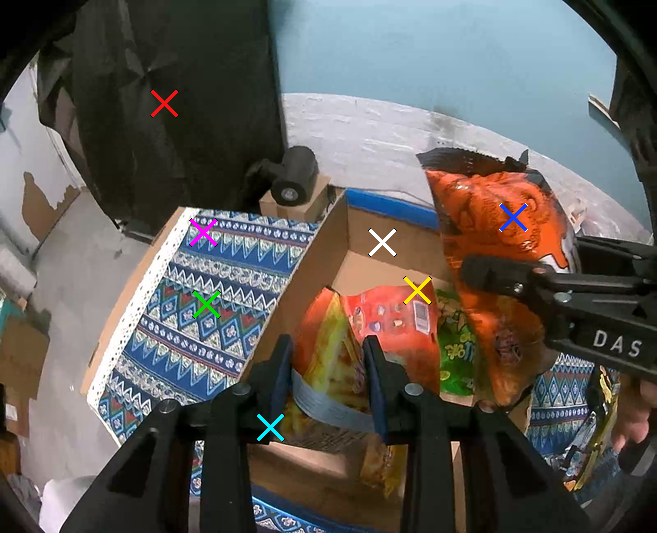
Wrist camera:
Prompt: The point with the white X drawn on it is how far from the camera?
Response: 31.4 cm

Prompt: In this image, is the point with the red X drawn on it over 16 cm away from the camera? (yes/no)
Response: Yes

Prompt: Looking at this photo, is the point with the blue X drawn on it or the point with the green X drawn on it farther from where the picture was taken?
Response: The point with the green X drawn on it

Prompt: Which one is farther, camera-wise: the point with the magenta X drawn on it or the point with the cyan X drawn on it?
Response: The point with the magenta X drawn on it

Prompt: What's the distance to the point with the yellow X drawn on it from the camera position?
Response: 24.5 cm

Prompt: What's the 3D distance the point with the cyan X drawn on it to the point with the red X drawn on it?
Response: 52.8 cm

